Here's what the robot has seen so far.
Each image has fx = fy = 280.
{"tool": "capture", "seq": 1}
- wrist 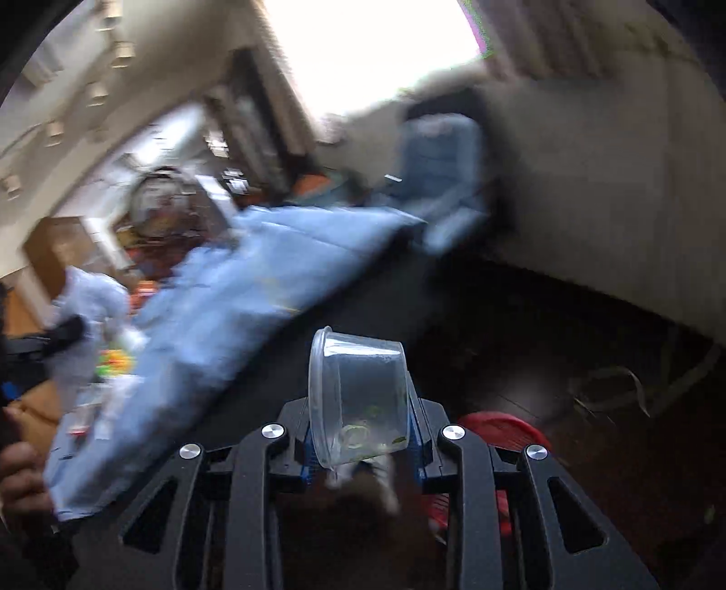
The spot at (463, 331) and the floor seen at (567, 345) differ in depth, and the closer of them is the floor seen at (567, 345).
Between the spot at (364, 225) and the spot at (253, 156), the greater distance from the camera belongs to the spot at (253, 156).
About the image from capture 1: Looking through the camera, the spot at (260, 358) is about 21.2 cm away.
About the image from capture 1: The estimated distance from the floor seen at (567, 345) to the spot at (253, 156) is 268.9 cm.
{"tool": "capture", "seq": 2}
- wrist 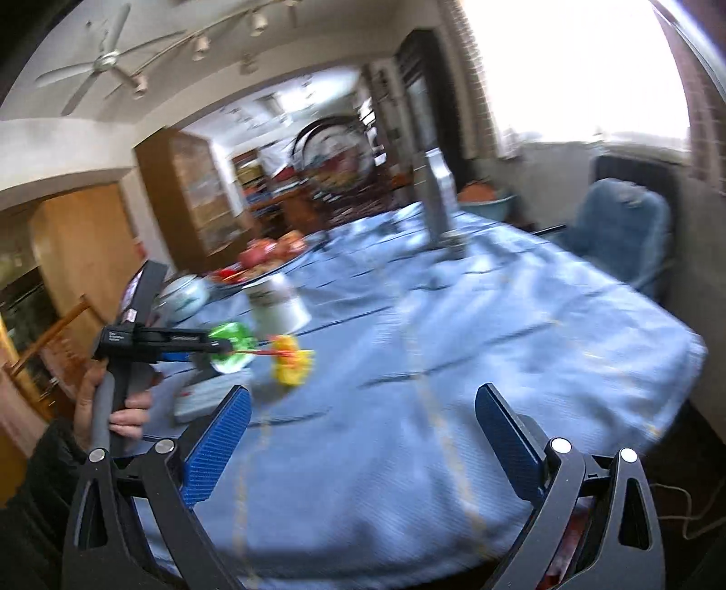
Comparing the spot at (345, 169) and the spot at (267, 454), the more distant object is the spot at (345, 169).
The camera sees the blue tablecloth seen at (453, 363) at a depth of 25.1 cm.
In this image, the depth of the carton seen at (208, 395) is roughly 27.6 cm.
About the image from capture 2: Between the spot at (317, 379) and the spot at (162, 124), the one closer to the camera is the spot at (317, 379).
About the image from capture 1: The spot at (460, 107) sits 71.8 cm from the camera.
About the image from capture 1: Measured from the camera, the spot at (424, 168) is 97.1 cm away.
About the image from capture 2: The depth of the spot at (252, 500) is 15.7 cm.
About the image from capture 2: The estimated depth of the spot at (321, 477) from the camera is 17.1 cm.
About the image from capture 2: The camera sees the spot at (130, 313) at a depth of 20.5 cm.
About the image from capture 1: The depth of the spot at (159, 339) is 34.9 cm.
